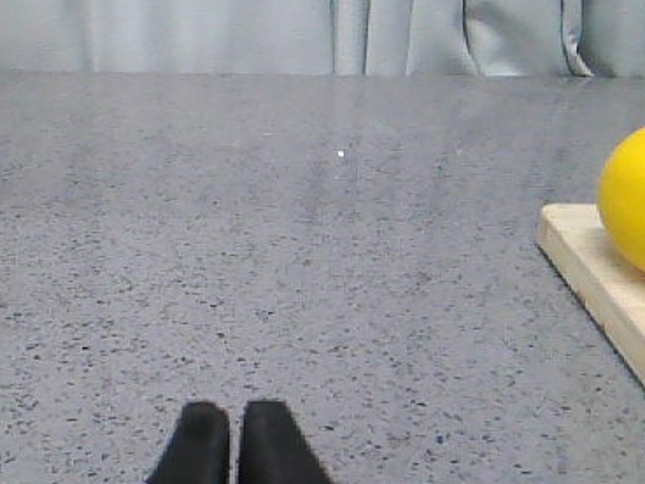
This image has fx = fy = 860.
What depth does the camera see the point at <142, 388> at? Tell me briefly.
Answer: Relative to the camera, the point at <142, 388> sits at a depth of 28.3cm.
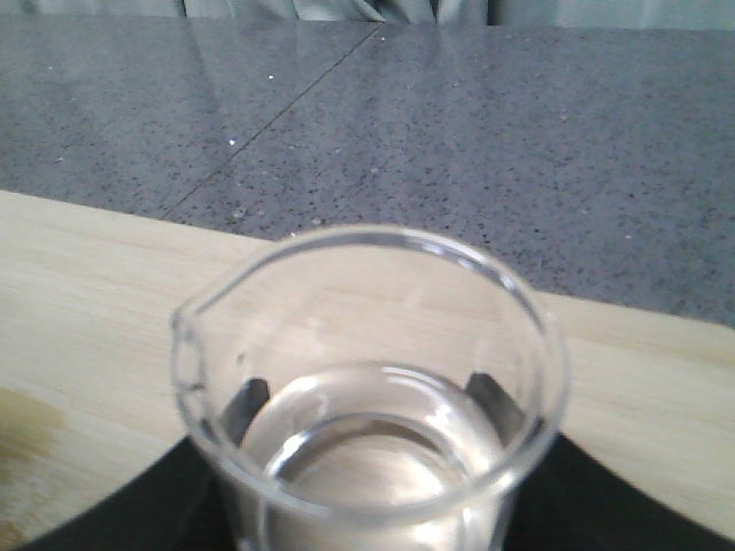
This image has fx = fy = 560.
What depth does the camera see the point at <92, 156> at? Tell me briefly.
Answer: Relative to the camera, the point at <92, 156> sits at a depth of 30.8cm.
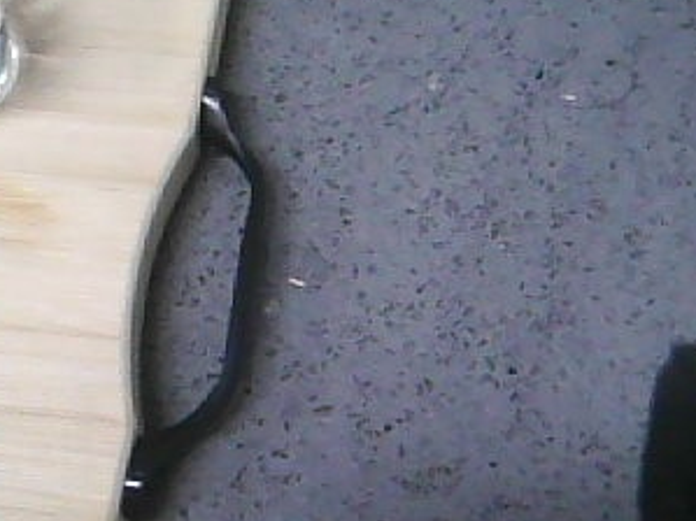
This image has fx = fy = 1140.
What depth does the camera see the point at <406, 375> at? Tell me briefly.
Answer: Relative to the camera, the point at <406, 375> sits at a depth of 28.7cm.
